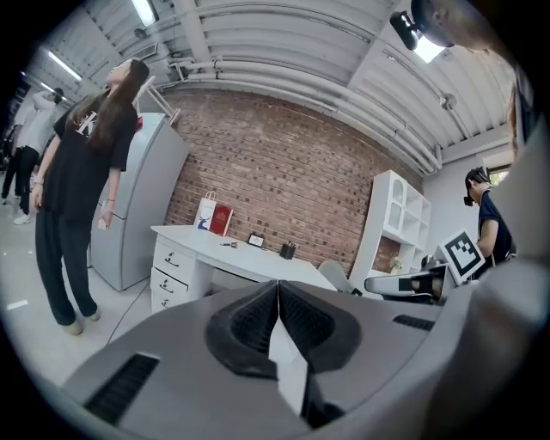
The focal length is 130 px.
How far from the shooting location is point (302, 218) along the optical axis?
1.273 m

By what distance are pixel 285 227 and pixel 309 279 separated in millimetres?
603

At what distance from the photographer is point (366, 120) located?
3.880ft

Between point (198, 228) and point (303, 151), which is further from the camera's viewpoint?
point (303, 151)

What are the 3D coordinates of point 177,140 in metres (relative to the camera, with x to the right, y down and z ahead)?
(-0.889, -0.714, 0.906)

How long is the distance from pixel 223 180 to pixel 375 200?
163.1 cm

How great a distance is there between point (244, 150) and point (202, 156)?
471mm

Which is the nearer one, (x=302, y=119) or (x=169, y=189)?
(x=169, y=189)

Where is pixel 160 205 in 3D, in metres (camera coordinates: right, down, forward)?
(-1.101, -0.124, 0.999)

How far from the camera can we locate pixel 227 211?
1.124 meters

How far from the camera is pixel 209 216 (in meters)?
1.119

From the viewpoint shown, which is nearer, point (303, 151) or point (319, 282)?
point (319, 282)

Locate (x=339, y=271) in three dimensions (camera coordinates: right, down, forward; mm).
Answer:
(669, 552, 1204)

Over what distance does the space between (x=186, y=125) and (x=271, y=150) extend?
3.755 feet

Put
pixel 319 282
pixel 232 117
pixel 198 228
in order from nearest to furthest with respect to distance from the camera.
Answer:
pixel 319 282, pixel 198 228, pixel 232 117

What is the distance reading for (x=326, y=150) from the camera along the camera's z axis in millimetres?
1311

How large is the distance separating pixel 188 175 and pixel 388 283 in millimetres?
1629

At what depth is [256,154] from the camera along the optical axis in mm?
1258

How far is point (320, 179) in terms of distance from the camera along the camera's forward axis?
1.296 meters

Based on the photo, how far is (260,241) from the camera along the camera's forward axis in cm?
120.5

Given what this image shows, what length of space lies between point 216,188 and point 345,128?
1722mm

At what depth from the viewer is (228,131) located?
1244 millimetres

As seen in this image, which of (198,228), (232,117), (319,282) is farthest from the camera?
(232,117)
